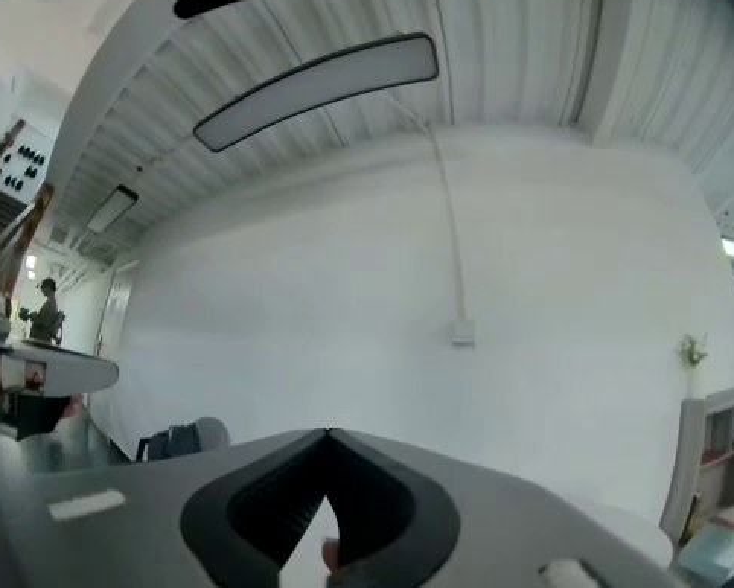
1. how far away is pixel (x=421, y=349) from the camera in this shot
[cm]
about 87.5 centimeters
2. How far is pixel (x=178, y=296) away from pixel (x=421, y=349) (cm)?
about 171.4 centimeters
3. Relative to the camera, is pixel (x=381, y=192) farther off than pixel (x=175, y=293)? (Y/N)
N
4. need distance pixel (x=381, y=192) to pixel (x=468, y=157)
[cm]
about 50.7 centimeters
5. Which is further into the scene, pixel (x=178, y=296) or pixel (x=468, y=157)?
pixel (x=178, y=296)
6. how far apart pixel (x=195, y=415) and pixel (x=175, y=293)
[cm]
about 97.1 centimeters
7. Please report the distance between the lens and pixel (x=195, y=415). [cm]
about 101.0 centimeters
